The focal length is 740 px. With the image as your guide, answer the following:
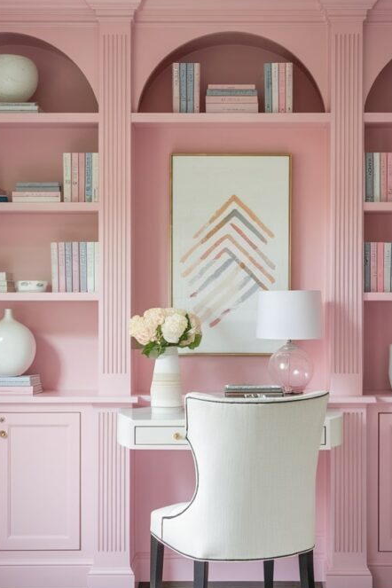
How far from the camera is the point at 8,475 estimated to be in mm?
3541

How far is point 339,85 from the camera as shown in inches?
139

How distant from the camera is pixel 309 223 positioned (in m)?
3.76

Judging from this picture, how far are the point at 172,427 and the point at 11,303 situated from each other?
1229 mm

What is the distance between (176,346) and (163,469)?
739mm

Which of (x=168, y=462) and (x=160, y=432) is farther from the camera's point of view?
(x=168, y=462)

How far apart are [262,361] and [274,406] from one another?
119 cm

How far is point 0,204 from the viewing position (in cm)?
358

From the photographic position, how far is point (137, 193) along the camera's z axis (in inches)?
149

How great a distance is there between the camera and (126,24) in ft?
11.8

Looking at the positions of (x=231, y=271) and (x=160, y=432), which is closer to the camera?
(x=160, y=432)

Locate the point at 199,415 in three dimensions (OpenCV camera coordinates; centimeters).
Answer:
(1, 43, 258)

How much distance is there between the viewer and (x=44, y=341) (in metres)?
3.84

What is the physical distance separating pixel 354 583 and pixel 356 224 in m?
1.70

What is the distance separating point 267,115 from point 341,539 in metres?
2.04

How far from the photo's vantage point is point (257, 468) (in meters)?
2.58

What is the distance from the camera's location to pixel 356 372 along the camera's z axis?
349 centimetres

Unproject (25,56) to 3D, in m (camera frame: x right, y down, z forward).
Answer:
(-0.88, -1.22, 3.88)

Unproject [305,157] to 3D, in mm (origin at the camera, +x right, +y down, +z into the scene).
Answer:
(560, -696, 3772)

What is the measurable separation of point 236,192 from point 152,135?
0.52 meters
